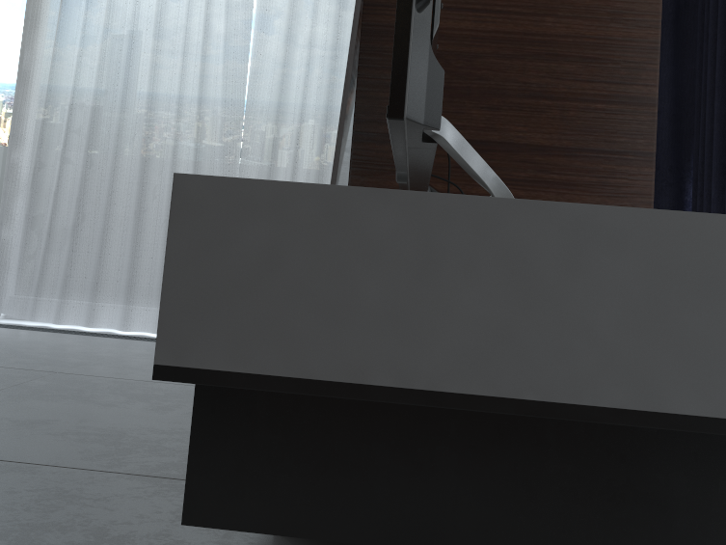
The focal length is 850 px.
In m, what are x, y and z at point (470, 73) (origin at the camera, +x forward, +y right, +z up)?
(2.23, 0.29, 0.53)

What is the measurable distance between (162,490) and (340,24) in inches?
110

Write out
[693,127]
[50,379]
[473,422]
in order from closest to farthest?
[473,422], [50,379], [693,127]

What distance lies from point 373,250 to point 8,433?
4.45 feet

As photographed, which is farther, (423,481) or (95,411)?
(95,411)

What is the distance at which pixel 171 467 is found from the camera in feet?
5.65

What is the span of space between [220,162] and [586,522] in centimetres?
322

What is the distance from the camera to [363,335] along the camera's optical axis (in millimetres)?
827

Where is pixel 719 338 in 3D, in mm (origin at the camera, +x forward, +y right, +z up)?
(807, 330, -59)

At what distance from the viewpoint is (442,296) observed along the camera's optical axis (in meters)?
0.82

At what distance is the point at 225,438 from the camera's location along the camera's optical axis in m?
1.01

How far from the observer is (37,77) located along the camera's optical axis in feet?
13.2

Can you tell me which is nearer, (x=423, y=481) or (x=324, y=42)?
(x=423, y=481)

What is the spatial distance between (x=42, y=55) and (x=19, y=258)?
0.99m

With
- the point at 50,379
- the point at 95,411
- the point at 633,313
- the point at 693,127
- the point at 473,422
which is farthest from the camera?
the point at 693,127

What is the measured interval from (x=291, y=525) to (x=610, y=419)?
1.30ft

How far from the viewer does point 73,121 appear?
13.2 feet

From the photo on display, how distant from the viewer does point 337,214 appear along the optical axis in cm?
83

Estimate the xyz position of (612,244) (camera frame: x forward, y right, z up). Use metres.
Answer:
(0.81, 0.24, 0.03)

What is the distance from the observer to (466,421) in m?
1.00

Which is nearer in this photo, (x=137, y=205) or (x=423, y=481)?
(x=423, y=481)

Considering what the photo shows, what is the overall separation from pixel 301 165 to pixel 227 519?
305cm

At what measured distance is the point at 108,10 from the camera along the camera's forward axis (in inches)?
156
